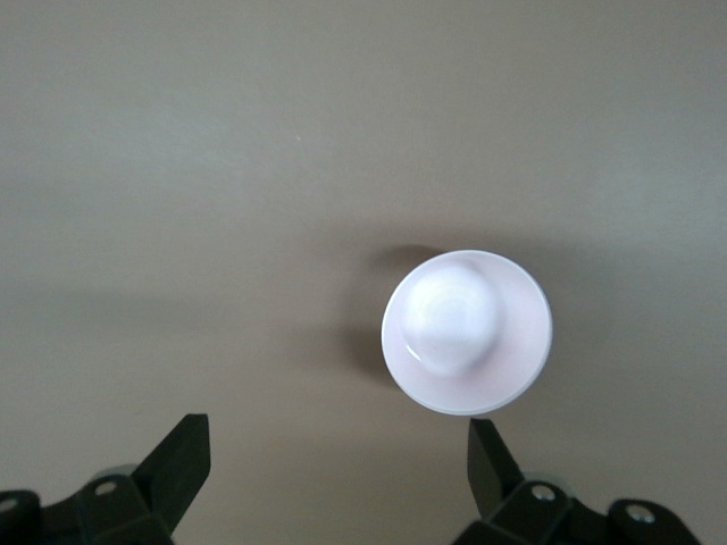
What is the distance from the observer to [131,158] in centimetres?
32.7

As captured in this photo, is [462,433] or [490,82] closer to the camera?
[490,82]

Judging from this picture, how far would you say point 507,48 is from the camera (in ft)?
1.047

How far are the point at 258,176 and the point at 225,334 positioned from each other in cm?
12.7

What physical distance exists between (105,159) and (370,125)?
0.200m

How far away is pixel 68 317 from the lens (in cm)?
34.7

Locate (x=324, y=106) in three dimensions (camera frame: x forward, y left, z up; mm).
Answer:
(323, 31, 126)

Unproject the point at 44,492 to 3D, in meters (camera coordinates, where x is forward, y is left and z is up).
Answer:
(0.373, 0.275, -0.183)

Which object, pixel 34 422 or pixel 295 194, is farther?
pixel 34 422

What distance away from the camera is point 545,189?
338mm

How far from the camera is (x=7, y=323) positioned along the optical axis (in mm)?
346

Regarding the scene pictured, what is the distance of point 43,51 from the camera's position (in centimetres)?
31.3

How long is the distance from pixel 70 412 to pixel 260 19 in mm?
344

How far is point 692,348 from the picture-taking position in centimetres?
36.2

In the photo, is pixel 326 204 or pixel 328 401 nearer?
pixel 326 204

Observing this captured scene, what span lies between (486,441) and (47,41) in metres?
0.387

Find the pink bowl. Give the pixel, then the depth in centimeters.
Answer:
[466, 330], 34.6 centimeters

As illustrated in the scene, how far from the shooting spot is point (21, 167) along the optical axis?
0.326 meters
